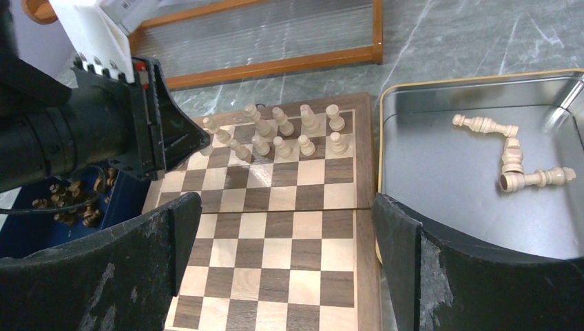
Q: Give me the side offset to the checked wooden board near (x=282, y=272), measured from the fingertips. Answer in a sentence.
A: The off-center distance of the checked wooden board near (x=282, y=272) from the gripper centerline is 9 mm to the left.
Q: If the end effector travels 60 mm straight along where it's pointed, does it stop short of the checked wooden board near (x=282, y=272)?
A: no
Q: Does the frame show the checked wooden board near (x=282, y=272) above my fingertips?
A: No.
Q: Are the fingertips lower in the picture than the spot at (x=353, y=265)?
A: No.
